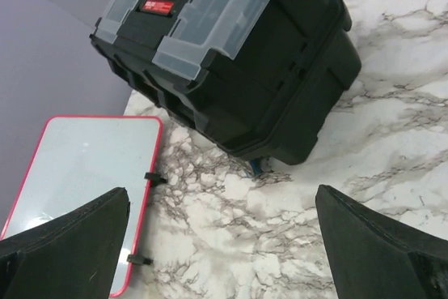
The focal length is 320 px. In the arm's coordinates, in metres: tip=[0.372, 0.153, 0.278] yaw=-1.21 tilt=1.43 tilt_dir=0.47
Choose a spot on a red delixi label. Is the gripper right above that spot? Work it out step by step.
Red delixi label: at (153, 5)
Where the gripper would land: (387, 267)
Gap right in the image ≈ -0.169 m
Gap up in the image ≈ 0.339 m
Image right, in the arm's axes = (cos(yaw), sin(yaw)) = (cos(-1.21), sin(-1.21)) = (0.353, -0.936)
Image up, in the arm's axes = (-sin(yaw), cos(yaw)) = (0.936, 0.353)
Move = gap right × image right + gap up × image up = -0.169 × (0.353, -0.936) + 0.339 × (0.936, 0.353) = (0.258, 0.278) m
Target = tip + move = (0.372, 0.153) + (0.258, 0.278) = (0.630, 0.431) m
Length of the move = √(0.258² + 0.278²) = 0.379 m
Lined up (within 0.02 m)? 0.379 ≥ 0.02, so no
